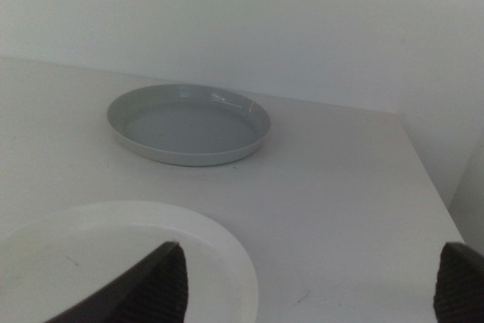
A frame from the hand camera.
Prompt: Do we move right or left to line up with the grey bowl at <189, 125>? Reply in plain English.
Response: From the hand's current position, the grey bowl at <189, 125> is to the left.

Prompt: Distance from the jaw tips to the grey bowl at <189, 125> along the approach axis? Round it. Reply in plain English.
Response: Measured along the approach axis, the fingertips are short of the grey bowl at <189, 125> by 0.39 metres.

